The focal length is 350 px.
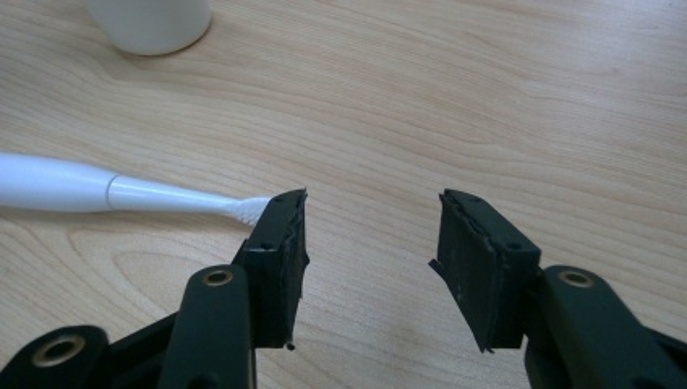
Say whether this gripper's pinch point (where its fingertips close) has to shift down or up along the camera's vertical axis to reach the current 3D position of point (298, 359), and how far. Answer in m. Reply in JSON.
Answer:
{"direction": "down", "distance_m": 0.056}

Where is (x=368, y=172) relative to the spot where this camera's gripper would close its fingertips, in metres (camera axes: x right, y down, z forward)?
(0.004, -0.017, 0.066)

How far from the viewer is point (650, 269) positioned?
15.0 cm

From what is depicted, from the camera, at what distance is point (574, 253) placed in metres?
0.154

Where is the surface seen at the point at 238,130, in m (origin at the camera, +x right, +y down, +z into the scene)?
(-0.057, -0.035, 0.194)

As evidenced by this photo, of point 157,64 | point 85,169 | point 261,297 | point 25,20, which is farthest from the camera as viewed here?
point 25,20

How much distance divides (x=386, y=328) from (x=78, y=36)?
0.912 ft

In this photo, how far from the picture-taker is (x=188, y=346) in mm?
52

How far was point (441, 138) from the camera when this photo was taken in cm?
19.1

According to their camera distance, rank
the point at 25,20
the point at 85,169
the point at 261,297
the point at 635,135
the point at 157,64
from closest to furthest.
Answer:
1. the point at 261,297
2. the point at 85,169
3. the point at 635,135
4. the point at 157,64
5. the point at 25,20

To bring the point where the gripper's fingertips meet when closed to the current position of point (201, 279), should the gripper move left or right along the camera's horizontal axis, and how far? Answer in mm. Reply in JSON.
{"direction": "left", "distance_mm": 36}

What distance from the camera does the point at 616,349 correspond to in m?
0.050

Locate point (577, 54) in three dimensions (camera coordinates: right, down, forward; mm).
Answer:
(154, -92, 229)

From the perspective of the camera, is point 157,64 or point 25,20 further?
point 25,20

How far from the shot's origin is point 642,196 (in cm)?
17.0

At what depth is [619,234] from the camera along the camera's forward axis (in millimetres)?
159

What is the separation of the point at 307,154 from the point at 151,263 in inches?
3.48

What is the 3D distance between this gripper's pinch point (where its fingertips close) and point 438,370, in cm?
6.7

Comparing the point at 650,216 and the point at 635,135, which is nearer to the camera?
the point at 650,216

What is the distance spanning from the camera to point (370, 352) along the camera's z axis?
0.133 m

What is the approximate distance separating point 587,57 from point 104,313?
30.2 centimetres

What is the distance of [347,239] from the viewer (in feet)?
0.521

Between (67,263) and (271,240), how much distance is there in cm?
13.3

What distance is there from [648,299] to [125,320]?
0.698ft

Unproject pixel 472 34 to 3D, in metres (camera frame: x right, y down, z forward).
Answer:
(0.089, -0.109, 0.240)

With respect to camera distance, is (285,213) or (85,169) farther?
(85,169)

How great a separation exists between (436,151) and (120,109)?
182mm
